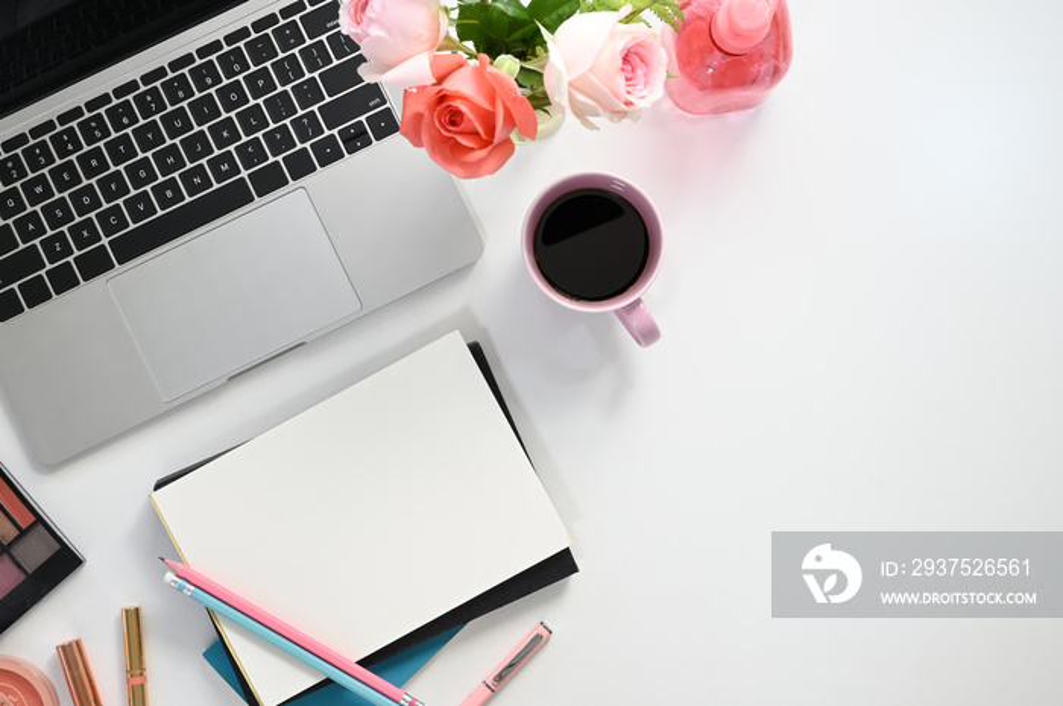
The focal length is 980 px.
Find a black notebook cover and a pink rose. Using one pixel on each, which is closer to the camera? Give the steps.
Black notebook cover: pixel (460, 612), depth: about 62.7 cm
Pink rose: pixel (466, 116), depth: about 43.0 cm
Compare the depths: 43.0 < 62.7
Closer to the camera: pink rose
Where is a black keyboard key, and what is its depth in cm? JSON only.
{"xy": [181, 220], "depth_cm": 61.7}
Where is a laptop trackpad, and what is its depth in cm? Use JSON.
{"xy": [236, 296], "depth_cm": 62.1}
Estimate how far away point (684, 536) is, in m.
0.651
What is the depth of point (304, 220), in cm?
61.9
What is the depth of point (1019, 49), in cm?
65.9
